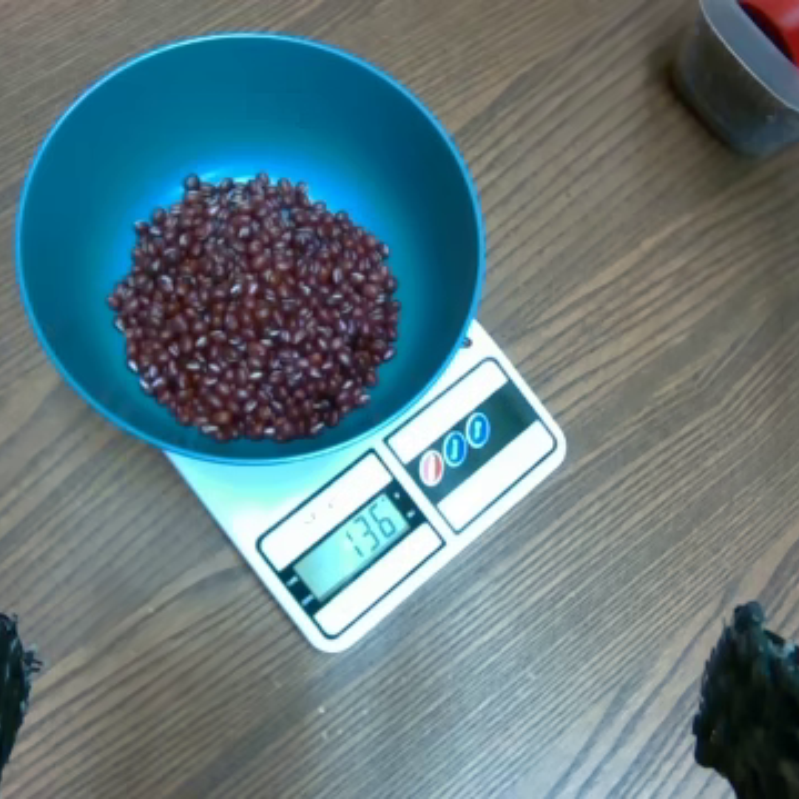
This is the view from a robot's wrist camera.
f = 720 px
- The white scale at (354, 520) — how far ahead of the fingertips along the approach axis (cm)? Digits only.
= 19.6
- How far sideways must you move the gripper to be aligned with the blue bowl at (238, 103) (cm)?
= 5.9 left
- How much do the fingers need to go left or right to get in line with the white scale (cm)?
= 1.1 left
- Along the approach direction, how far must the gripper still advance to reach the blue bowl (cm)? Digits only.
= 25.5
